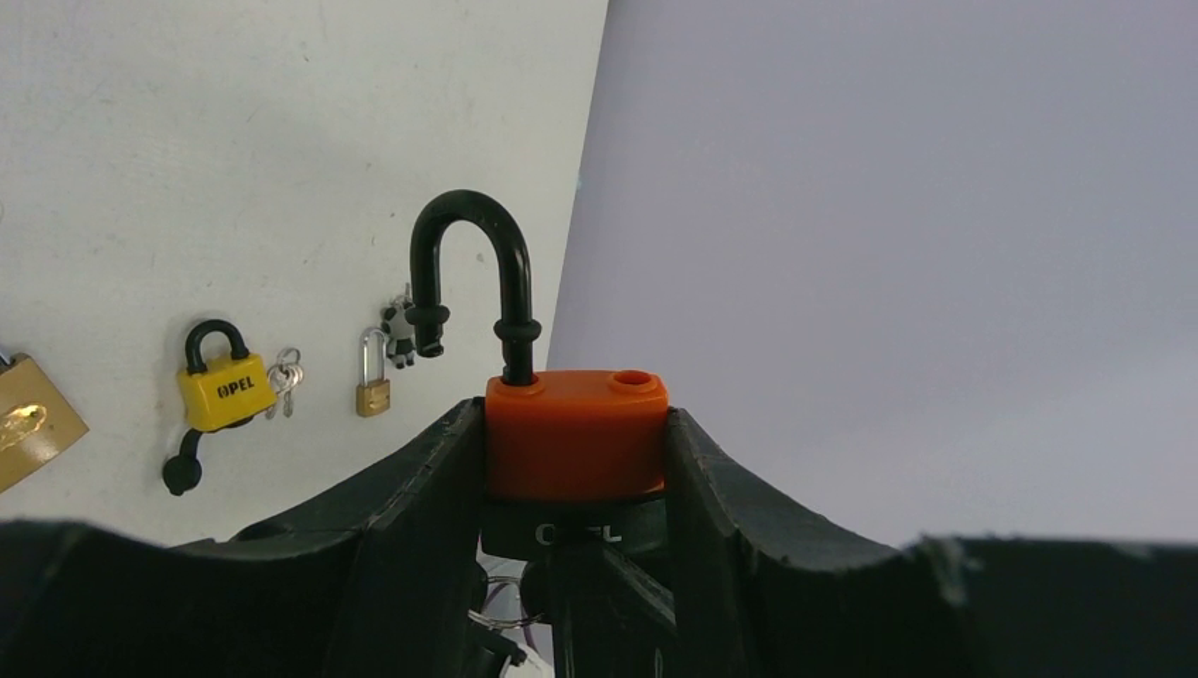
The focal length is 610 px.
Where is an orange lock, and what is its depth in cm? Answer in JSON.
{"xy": [575, 427], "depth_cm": 13.4}
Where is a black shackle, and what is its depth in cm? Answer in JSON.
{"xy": [209, 325], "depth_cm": 36.7}
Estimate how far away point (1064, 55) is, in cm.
61.4
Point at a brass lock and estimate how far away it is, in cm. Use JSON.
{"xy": [43, 427], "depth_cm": 29.6}
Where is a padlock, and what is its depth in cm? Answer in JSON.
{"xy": [226, 389], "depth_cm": 37.1}
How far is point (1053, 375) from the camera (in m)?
0.631
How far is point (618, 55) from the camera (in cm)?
80.4
